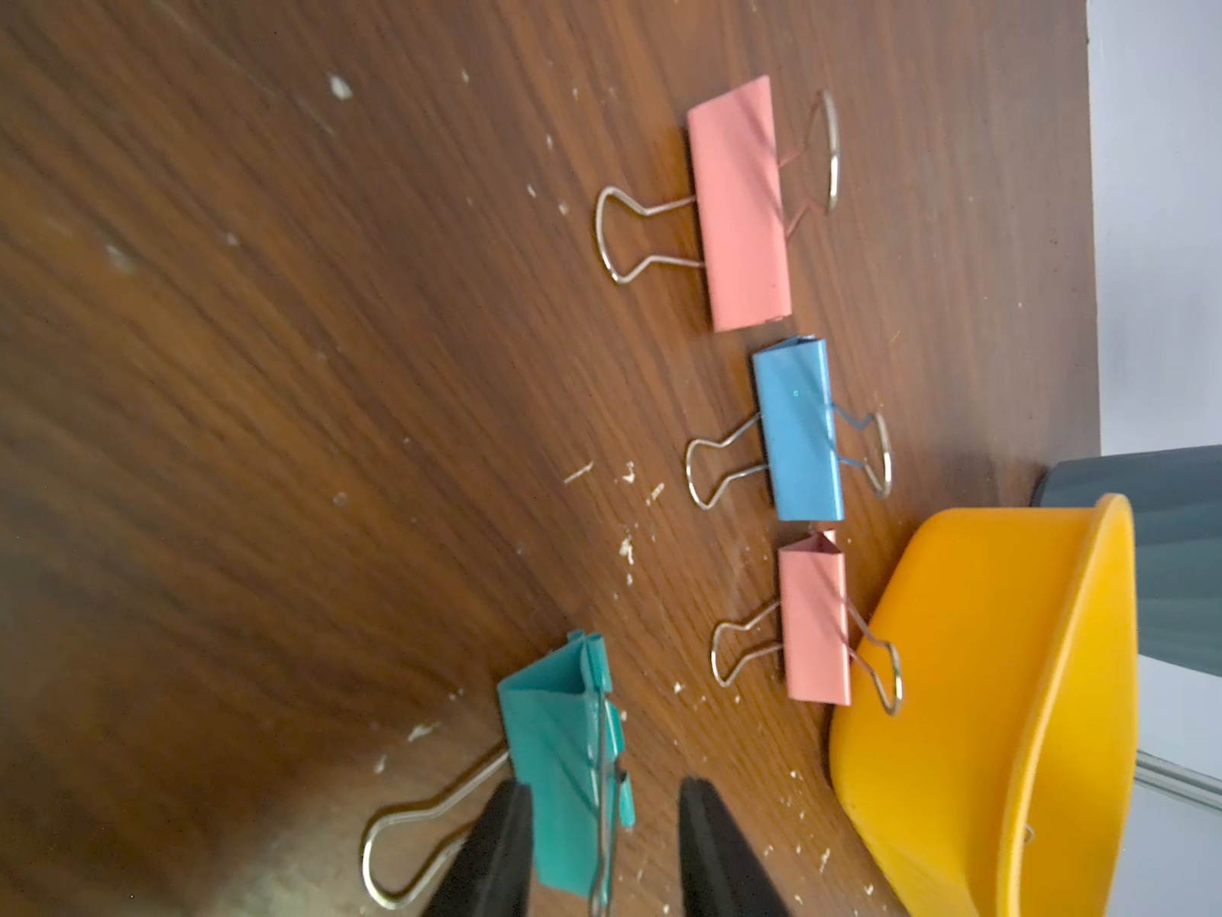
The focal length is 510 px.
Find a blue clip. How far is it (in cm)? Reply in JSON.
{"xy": [796, 428], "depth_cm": 15.6}
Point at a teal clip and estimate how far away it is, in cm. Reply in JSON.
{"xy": [562, 763], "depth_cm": 11.5}
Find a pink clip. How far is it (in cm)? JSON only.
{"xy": [738, 202], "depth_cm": 13.2}
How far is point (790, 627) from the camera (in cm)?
17.5
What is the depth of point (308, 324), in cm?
8.9
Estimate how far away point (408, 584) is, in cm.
10.3
